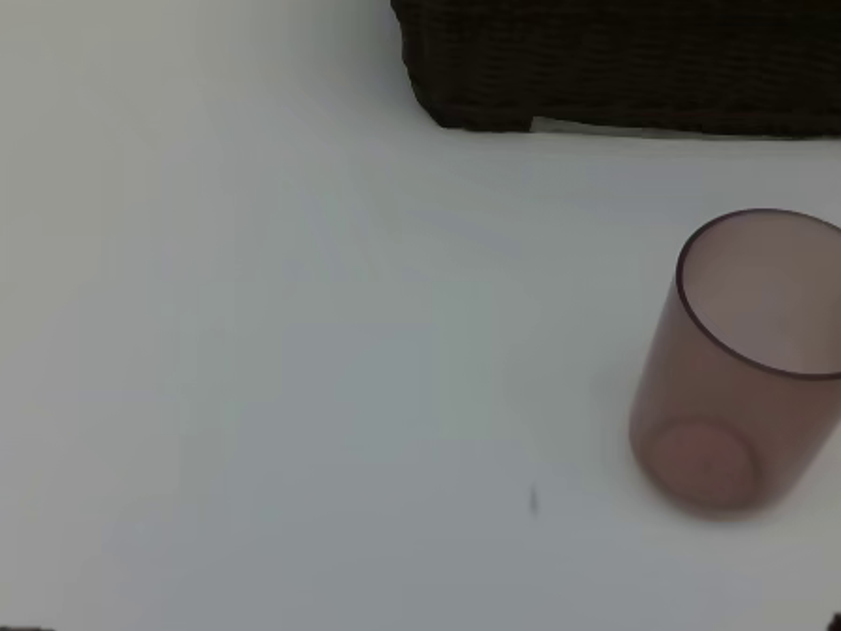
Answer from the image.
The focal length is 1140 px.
the mauve cup at x=783, y=310 depth value ... 41.1 centimetres
the brown basket at x=787, y=29 depth value ... 49.0 centimetres
the mauve cup at x=783, y=310 span across ... 6.7 centimetres
